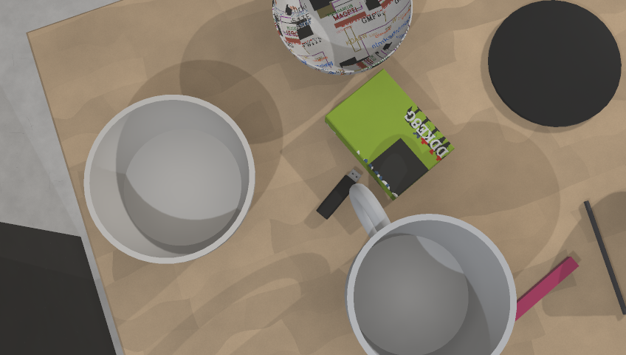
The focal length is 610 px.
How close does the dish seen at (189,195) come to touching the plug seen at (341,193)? Around 4.9 centimeters.
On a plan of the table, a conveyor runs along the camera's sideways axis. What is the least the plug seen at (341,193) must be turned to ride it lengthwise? Around 50°.
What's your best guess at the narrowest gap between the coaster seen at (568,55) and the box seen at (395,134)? Around 5.8 centimeters.
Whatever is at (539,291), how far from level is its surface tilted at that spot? Around 0°.
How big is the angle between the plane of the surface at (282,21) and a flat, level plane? Around 62°.
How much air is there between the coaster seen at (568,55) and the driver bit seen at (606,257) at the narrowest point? Around 5.7 centimeters.
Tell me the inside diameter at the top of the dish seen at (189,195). Around 10.7 centimeters.
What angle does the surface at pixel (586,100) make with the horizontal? Around 0°.
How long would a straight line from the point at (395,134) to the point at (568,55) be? Around 15.0 centimeters.
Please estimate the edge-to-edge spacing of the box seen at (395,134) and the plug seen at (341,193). Around 0.6 centimeters.
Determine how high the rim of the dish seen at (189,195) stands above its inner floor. Around 4.0 centimeters.
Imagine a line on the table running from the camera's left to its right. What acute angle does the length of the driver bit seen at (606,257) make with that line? Around 75°.
